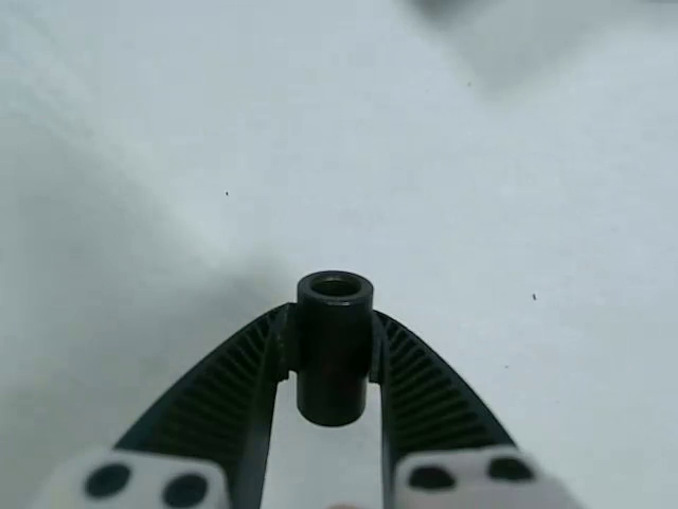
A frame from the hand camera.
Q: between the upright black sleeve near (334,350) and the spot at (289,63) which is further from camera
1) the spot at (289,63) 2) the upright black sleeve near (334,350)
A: 1) the spot at (289,63)
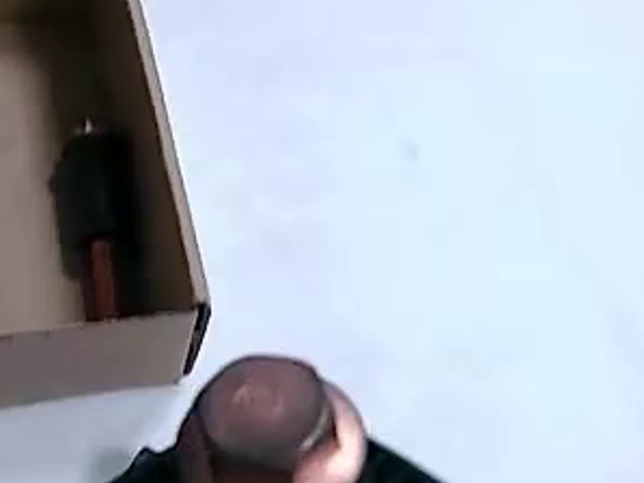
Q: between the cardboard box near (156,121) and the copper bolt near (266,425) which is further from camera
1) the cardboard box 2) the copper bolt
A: 1) the cardboard box
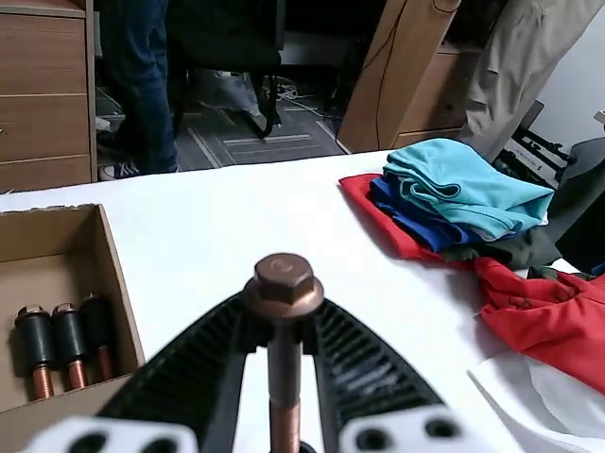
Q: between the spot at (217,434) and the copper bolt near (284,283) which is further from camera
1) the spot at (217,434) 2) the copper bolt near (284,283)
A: 2) the copper bolt near (284,283)
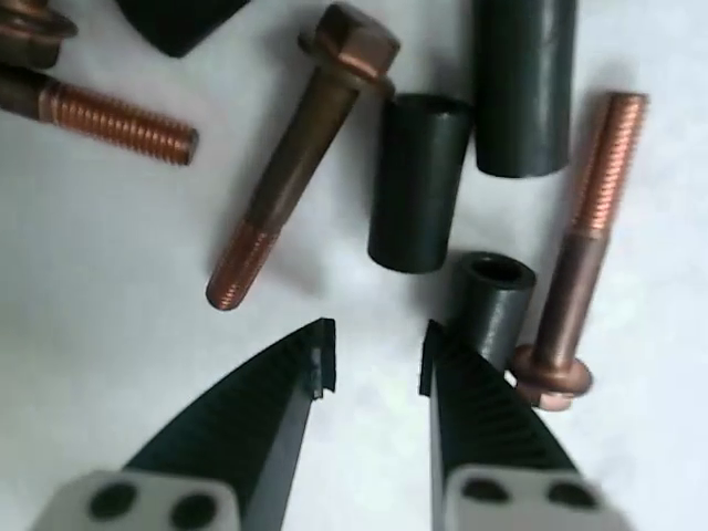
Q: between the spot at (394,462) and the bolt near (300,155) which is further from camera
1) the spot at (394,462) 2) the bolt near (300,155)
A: 1) the spot at (394,462)
